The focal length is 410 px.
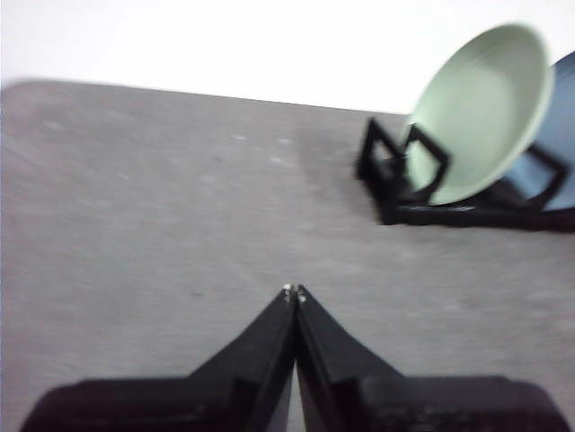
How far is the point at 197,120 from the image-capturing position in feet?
2.000

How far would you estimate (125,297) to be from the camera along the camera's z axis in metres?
0.288

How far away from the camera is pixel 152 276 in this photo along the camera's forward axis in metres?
0.309

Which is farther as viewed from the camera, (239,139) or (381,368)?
(239,139)

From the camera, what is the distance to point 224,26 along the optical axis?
68.2 centimetres

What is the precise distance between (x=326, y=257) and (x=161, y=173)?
0.213 metres

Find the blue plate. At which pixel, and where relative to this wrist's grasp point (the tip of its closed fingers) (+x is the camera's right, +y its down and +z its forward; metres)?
(557, 134), offset (0.324, -0.128, 0.372)

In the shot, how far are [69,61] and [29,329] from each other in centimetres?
56.6

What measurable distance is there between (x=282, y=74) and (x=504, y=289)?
0.538m

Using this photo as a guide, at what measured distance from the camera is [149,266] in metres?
0.319

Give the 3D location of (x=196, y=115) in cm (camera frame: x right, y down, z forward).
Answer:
(-14.9, -15.4, 62.4)

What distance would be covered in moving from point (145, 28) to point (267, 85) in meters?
0.218

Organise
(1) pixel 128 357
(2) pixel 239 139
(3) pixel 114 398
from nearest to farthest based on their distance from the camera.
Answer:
(3) pixel 114 398, (1) pixel 128 357, (2) pixel 239 139

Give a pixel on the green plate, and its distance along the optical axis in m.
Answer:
(482, 112), 0.452 m

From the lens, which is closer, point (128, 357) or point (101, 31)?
point (128, 357)

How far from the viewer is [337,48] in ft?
2.400

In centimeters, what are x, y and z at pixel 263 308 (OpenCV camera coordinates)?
(-2.2, 6.7, 29.9)

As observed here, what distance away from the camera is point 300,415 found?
0.238m

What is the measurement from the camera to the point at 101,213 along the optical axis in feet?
1.206
